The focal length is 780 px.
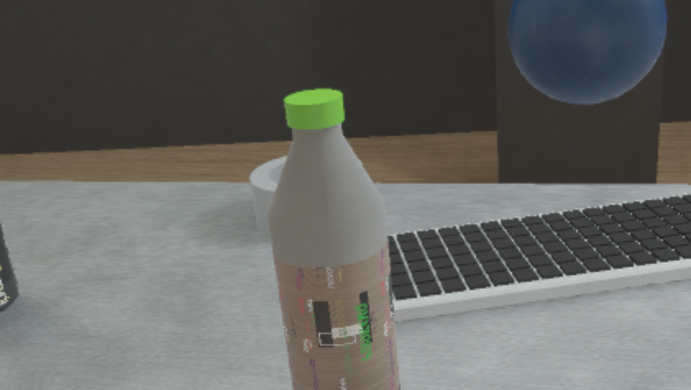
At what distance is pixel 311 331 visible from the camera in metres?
0.42

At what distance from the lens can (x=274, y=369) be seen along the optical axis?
542mm

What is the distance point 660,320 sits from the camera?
0.55 metres

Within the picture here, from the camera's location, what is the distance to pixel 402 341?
55.8 cm

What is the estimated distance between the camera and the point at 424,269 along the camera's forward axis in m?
0.62

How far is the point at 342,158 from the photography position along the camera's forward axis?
40.5cm

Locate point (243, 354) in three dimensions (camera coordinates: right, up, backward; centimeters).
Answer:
(-7.3, -11.5, -56.4)

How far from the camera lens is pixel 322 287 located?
0.41 meters

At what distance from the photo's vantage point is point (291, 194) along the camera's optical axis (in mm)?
406

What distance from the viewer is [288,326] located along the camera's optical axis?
1.436 feet
